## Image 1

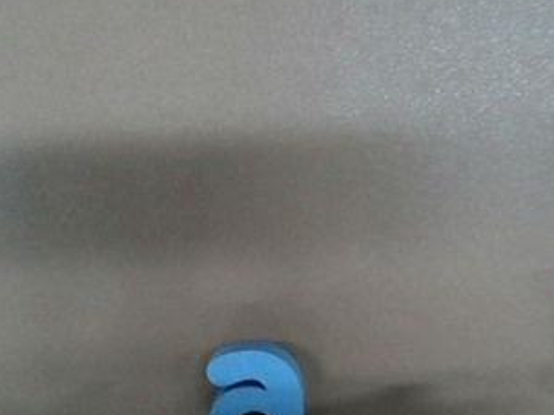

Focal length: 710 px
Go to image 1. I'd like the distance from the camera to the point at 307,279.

It's 179 millimetres away.

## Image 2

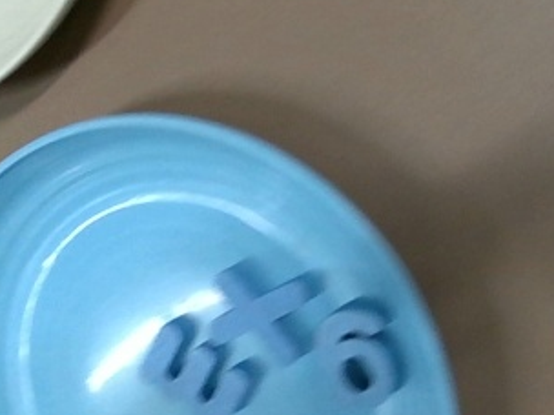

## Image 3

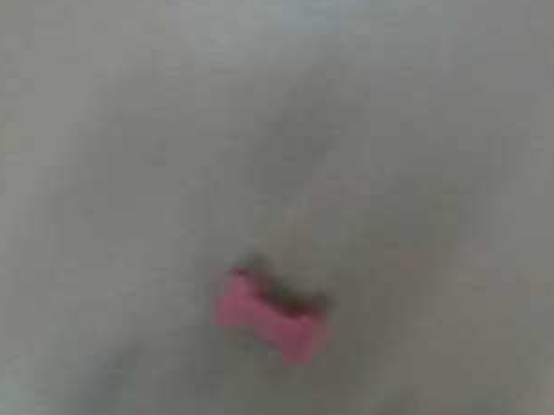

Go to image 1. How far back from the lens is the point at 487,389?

It's 179 millimetres away.

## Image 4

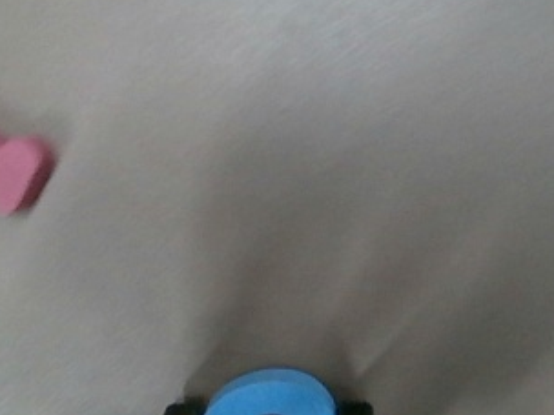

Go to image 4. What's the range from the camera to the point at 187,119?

The camera is 151 millimetres from the point at 187,119.

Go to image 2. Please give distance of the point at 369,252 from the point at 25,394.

Approximately 156 millimetres.

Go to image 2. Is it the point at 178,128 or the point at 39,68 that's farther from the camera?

It's the point at 39,68.

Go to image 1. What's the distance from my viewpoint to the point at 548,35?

Estimated at 167 millimetres.

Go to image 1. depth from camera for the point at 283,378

175 millimetres from the camera.

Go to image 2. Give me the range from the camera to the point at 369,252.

I'd estimate 210 millimetres.

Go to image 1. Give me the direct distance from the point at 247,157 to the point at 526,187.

It's about 70 millimetres.

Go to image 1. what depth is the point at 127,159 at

Estimated at 178 millimetres.

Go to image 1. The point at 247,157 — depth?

Maybe 176 millimetres.

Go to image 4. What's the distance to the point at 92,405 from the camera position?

Approximately 163 millimetres.

